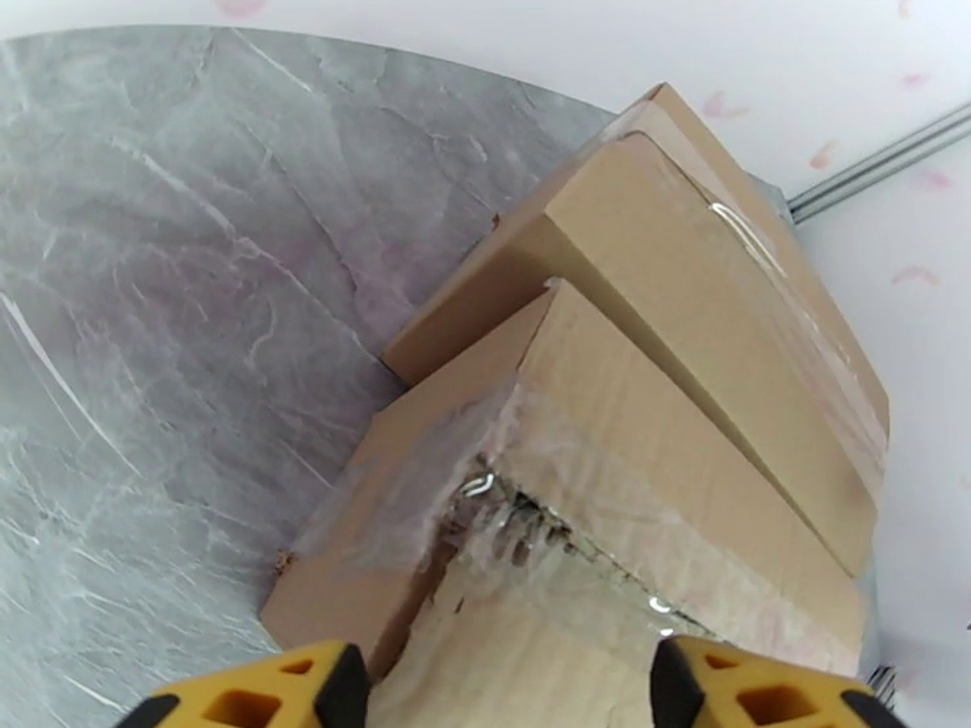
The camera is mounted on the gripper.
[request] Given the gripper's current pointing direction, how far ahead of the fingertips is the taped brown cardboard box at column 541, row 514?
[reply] 45 mm
